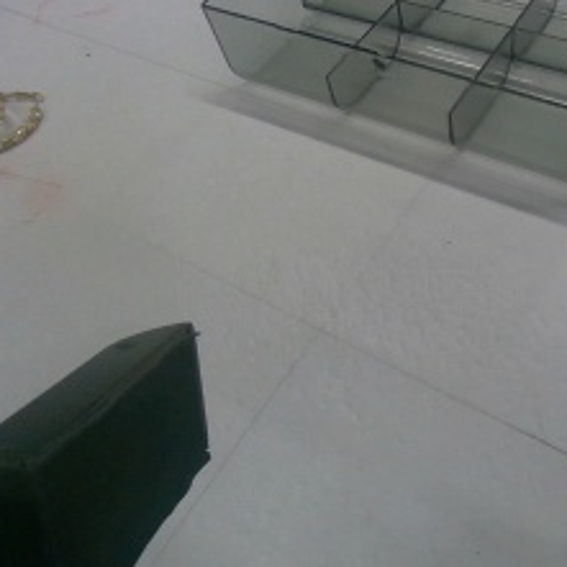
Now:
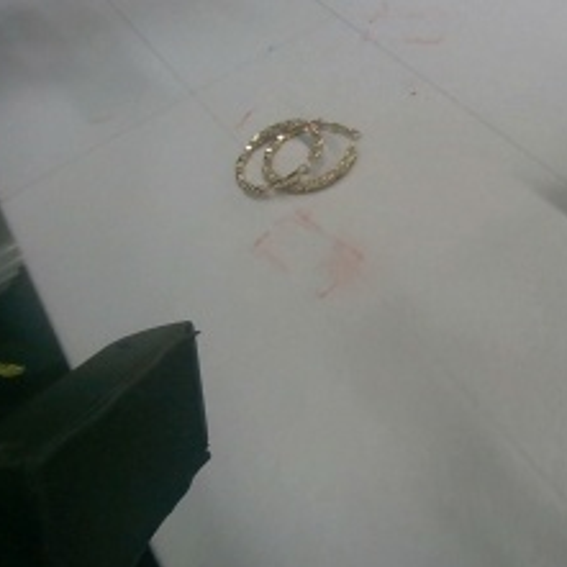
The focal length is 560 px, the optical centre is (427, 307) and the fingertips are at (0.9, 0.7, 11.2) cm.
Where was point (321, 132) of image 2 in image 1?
[4, 102]
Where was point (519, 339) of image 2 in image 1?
[200, 202]
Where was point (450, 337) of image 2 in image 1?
[144, 218]
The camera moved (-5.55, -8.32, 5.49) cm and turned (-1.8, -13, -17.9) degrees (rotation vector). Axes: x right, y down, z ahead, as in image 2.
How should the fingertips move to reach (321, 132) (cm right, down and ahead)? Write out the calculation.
In image 1: (4, 102)
Lens distortion: small
Without the rotation = (4, 102) rotated by (1.8, 13, 17.9) degrees = (244, 17)
Shift in y = 17 - 132 = -115 px
Pixels from centre = 17 - 307 = -290 px
Depth = (focal length * move down - pixels from centre * move ahead) / shift = (560 * (-8.32) - (-290) * 5.49) / (-115) = (-4659.2 - (-1592.1)) / (-115) = -3067.1 / (-115) = 26.7 cm
Right of the camera = (x - centre x) * depth / focal length = (321 - 427) * 26.7 / 560 = -5.1 cm
Down from the camera = (y - centre y) * depth / focal length = (132 - 307) * 26.7 / 560 = -8.3 cm
From the fingertips = (right, down, depth) - fingertips = (-5.1, -8.3, 26.7) - (0.9, 0.7, 11.2) = (-6.0, -9.0, 15.5) cm
Is that point where the fingertips would close? no
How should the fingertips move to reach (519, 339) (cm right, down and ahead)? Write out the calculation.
In image 1: (200, 202)
Lens distortion: small
Without the rotation = (200, 202) rotated by (1.8, 13, 17.9) degrees = (377, 147)
Shift in y = 147 - 339 = -192 px
Pixels from centre = 147 - 307 = -160 px
Depth = (focal length * move down - pixels from centre * move ahead) / shift = (560 * (-8.32) - (-160) * 5.49) / (-192) = (-4659.2 - (-878.4)) / (-192) = -3780.8 / (-192) = 19.7 cm
Right of the camera = (x - centre x) * depth / focal length = (519 - 427) * 19.7 / 560 = 3.2 cm
Down from the camera = (y - centre y) * depth / focal length = (339 - 307) * 19.7 / 560 = 1.1 cm
From the fingertips = (right, down, depth) - fingertips = (3.2, 1.1, 19.7) - (0.9, 0.7, 11.2) = (2.3, 0.4, 8.5) cm
Is that point where the fingertips would close? no
